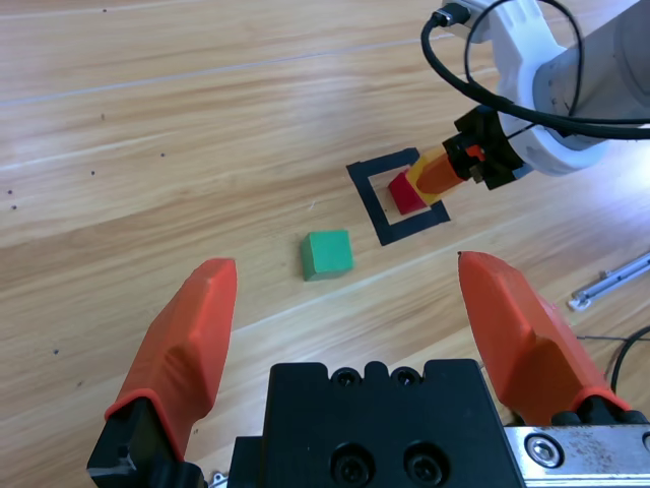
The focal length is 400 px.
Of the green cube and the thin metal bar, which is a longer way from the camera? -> the thin metal bar
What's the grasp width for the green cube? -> 5.5 centimeters
